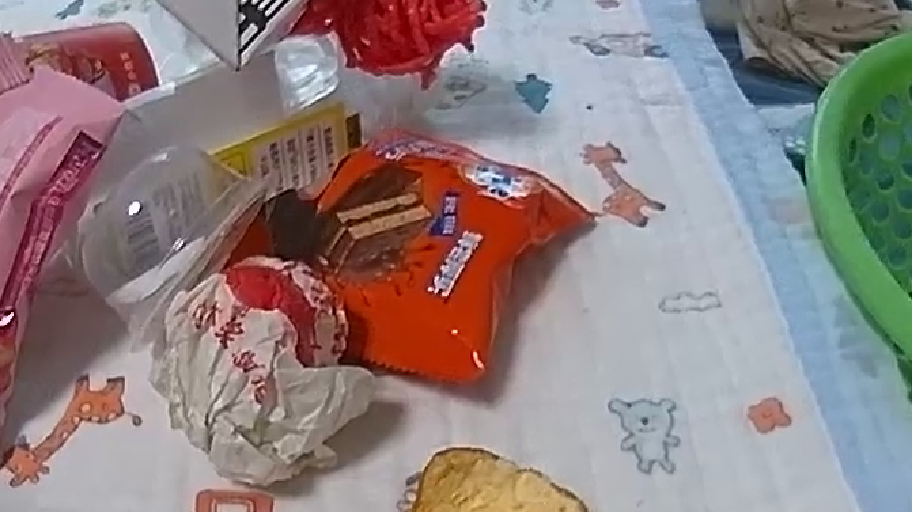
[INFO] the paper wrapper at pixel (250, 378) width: 54 millimetres.
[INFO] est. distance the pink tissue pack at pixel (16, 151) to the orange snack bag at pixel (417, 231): 124 millimetres.
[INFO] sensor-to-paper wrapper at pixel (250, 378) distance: 203 millimetres.
